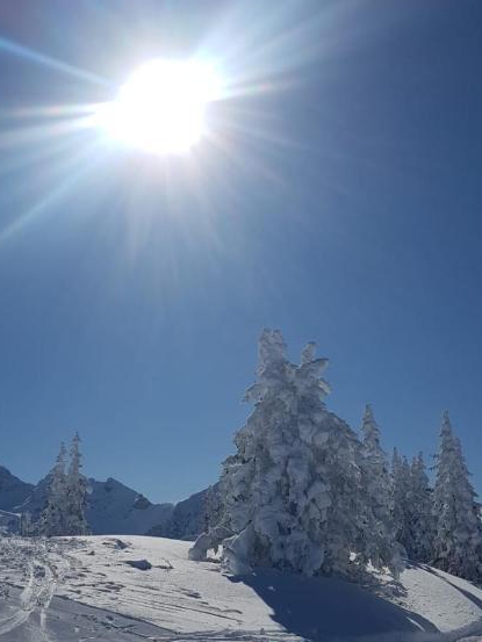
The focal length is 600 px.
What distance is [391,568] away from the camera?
2460 centimetres

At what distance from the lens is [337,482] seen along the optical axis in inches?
950

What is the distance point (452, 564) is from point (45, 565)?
3626 cm

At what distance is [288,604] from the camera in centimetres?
1695

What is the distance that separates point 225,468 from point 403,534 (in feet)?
148

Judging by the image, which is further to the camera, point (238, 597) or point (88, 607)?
point (238, 597)

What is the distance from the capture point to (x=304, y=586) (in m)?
19.1

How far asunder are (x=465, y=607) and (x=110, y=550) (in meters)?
15.8

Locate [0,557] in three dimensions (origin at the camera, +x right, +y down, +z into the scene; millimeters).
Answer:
(-7168, 7142, 17076)

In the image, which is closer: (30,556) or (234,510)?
(30,556)

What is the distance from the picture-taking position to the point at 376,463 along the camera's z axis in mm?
45535

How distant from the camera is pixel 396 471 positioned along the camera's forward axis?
6818cm

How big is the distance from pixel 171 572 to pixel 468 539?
32.3 meters

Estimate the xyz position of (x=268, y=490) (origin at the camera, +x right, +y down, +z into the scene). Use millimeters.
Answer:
(1055, 6600, 22610)

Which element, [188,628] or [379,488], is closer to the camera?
[188,628]

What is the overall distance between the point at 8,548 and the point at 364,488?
1415 centimetres

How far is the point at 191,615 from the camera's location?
45.9 ft

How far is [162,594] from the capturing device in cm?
1552

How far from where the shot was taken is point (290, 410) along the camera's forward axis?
24.2 meters

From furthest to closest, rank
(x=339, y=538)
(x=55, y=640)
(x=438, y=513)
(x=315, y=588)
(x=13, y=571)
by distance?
(x=438, y=513), (x=339, y=538), (x=315, y=588), (x=13, y=571), (x=55, y=640)

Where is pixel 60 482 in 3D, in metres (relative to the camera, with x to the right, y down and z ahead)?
(-16.30, 14.86, 52.62)

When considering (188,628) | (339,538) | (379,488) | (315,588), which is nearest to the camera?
(188,628)

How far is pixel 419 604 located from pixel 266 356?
38.9 ft
